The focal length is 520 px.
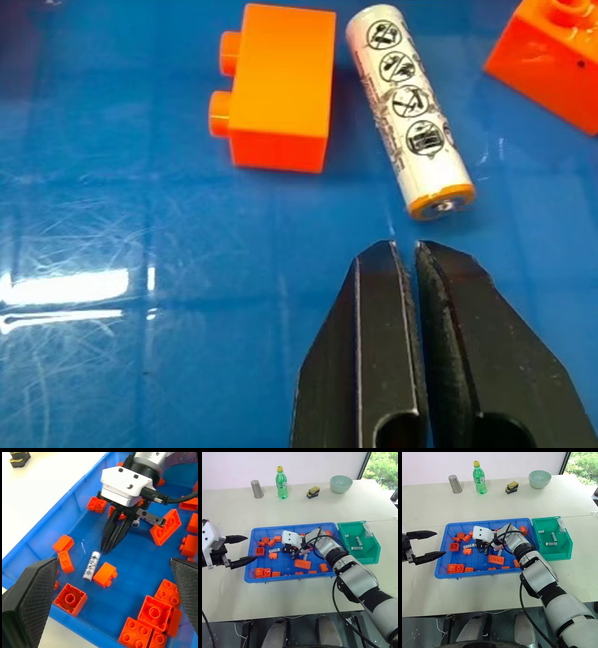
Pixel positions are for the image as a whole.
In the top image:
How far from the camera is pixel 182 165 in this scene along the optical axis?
0.12 meters

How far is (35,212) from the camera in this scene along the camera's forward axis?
117 millimetres

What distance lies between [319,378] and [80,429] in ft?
0.20

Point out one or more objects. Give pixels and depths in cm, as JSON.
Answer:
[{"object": "small silver-grey cylindrical battery", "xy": [408, 109], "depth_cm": 11.7}, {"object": "small orange toy brick", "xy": [283, 103], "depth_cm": 11.0}]

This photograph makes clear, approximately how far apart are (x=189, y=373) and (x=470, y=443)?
6.2cm

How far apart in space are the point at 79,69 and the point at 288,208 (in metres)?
0.06

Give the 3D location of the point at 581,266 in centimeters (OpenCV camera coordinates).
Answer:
(6.6, 1.0, 11.7)

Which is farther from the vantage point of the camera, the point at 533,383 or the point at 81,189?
the point at 81,189

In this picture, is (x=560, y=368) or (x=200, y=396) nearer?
(x=560, y=368)

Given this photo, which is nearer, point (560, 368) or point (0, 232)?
point (560, 368)

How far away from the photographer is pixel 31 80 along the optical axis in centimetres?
13.0

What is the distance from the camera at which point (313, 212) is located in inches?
4.70

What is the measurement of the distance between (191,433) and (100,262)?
0.135ft

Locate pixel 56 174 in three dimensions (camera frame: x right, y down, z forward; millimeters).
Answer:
(-55, -11, 121)

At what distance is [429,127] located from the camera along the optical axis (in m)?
0.11

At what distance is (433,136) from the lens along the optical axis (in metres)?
0.11

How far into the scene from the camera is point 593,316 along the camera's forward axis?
11.3 centimetres

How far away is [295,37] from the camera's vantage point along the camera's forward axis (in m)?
0.12
